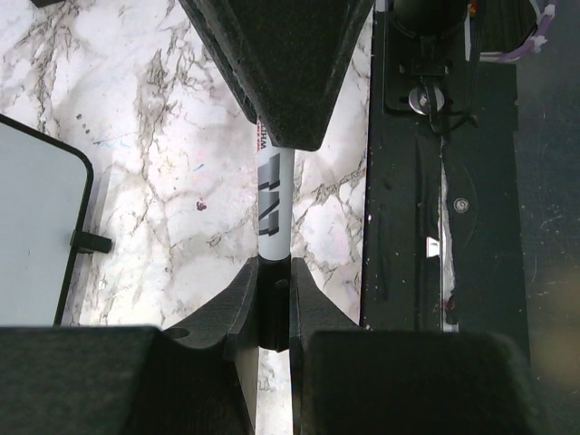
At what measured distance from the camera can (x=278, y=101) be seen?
0.077 meters

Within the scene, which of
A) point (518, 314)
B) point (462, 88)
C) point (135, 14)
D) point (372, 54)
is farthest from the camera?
point (135, 14)

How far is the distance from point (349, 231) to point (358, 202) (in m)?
0.026

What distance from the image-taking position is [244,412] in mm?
69

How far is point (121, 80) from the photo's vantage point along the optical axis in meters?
0.343

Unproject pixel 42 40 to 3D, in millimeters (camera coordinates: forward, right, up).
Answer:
(361, -258, 187)

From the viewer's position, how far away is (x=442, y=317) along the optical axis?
270mm

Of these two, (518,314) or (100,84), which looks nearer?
(518,314)

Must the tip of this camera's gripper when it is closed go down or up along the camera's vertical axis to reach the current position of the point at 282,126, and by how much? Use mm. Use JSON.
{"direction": "up", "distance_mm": 41}

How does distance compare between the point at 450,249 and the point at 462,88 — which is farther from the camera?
the point at 462,88

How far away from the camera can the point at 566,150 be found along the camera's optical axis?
0.293m

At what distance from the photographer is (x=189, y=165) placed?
1.039 ft

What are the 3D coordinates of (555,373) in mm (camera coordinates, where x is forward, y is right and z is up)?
(255, 191, -110)

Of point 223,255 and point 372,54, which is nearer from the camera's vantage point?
point 223,255

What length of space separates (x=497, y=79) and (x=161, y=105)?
0.306 metres

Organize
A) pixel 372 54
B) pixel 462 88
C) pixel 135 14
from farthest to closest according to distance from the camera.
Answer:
pixel 135 14
pixel 372 54
pixel 462 88

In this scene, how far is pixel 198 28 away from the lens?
84 mm

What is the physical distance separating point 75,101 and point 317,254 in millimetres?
276

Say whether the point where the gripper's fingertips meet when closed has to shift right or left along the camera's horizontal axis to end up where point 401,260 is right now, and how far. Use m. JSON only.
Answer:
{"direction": "right", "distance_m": 0.094}

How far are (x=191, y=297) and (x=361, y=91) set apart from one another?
233 millimetres

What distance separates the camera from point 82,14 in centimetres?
36.5

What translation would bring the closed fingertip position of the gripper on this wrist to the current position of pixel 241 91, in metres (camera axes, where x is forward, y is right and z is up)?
(-0.058, -0.006, 0.052)

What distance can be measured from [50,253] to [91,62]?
0.658ft

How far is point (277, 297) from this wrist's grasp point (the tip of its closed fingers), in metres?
0.038

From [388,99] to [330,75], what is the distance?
0.840ft

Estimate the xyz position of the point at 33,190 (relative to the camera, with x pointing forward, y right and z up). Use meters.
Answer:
(0.257, -0.190, 0.023)

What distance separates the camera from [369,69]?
0.327m
